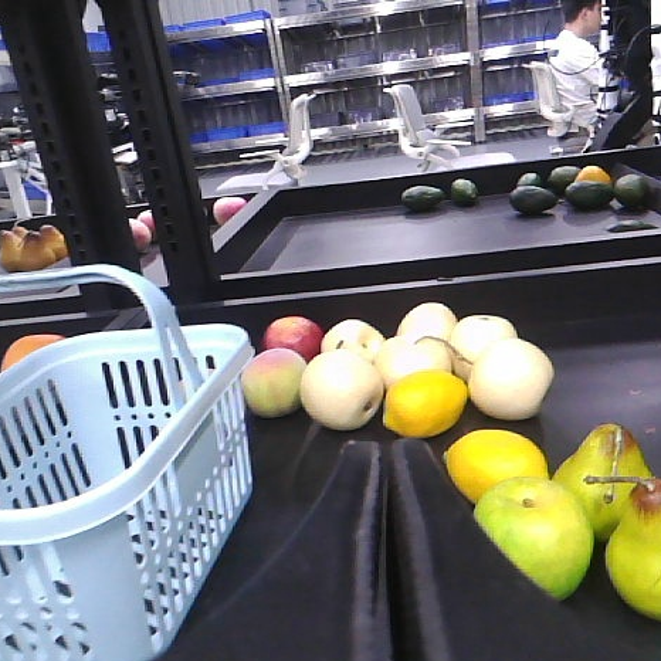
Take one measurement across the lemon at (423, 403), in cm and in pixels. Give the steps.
Real size: about 7.9 cm
Endpoints: (385, 403), (464, 403)
Size in the image = 464 - 385 = 79 px
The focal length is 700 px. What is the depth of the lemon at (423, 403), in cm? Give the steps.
Depth = focal length * real size / size in the image = 700 * 7.9 / 79 = 70.0 cm
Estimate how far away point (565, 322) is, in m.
0.926
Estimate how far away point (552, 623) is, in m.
0.069
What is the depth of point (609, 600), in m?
0.471
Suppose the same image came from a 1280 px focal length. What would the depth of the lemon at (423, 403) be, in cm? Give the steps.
Depth = focal length * real size / size in the image = 1280 * 7.9 / 79 = 128.0 cm
